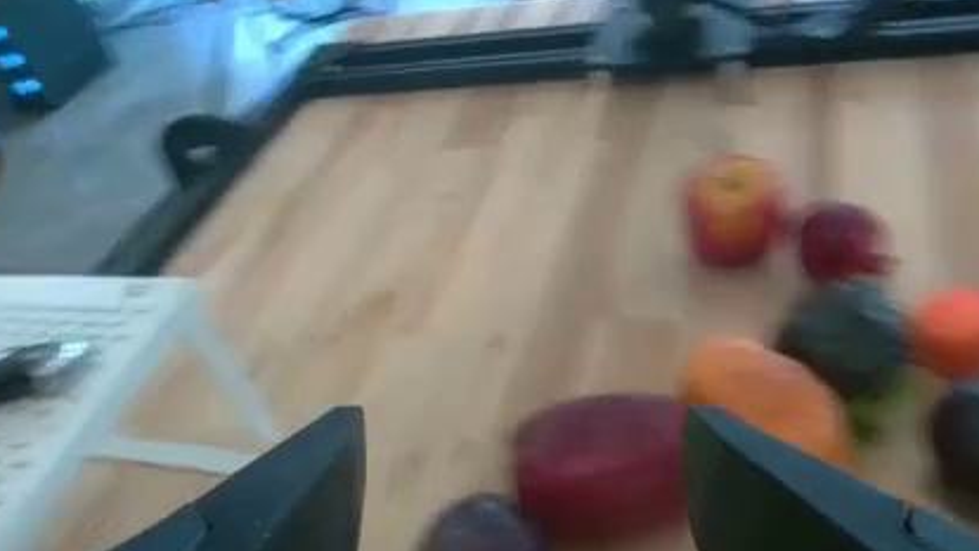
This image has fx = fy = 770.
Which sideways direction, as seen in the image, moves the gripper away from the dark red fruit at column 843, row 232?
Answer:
left
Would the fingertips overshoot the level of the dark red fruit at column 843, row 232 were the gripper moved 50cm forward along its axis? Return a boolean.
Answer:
true
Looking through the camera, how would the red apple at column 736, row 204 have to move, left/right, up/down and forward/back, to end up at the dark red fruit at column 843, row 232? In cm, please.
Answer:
right: 5.1 / down: 1.8 / back: 2.1
